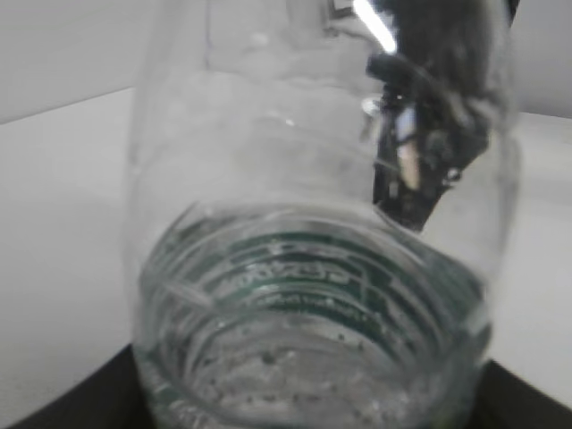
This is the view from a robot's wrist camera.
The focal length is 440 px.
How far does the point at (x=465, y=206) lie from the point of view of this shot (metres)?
0.347m
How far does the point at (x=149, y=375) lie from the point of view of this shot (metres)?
0.083m
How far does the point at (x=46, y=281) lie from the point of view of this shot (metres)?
0.212m
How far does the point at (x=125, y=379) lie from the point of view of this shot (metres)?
0.080m
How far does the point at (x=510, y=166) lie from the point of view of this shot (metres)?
0.412m
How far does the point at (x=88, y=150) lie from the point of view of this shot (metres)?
0.354m
